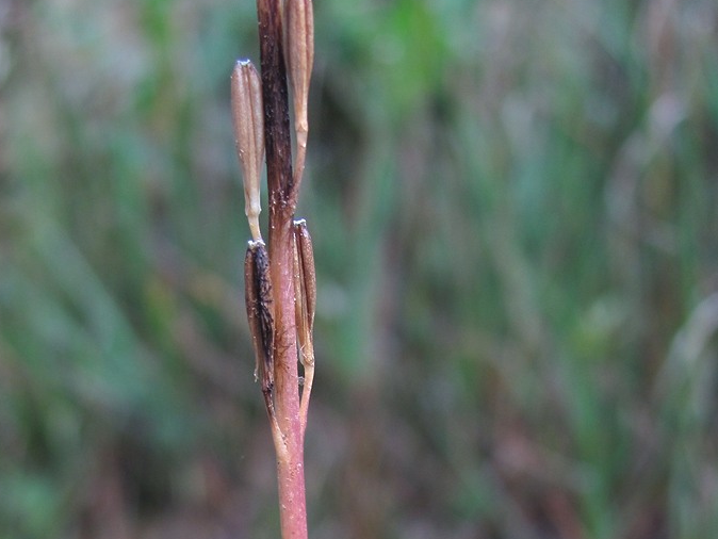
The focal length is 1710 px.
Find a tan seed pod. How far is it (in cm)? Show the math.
Position in the image: (249, 135)
Edge pixels: (244, 61), (256, 240)
Span in pixels = sqrt((256 - 244)^2 + (240 - 61)^2) = 179 px
Physical span: about 1.6 cm
Distance = focal length * physical span / span in pixels = 1710 * 1.6 / 179 = 15.3 cm
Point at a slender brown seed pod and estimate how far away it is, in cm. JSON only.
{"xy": [300, 58], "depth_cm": 14.9}
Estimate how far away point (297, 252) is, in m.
0.152
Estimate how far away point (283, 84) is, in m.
0.149
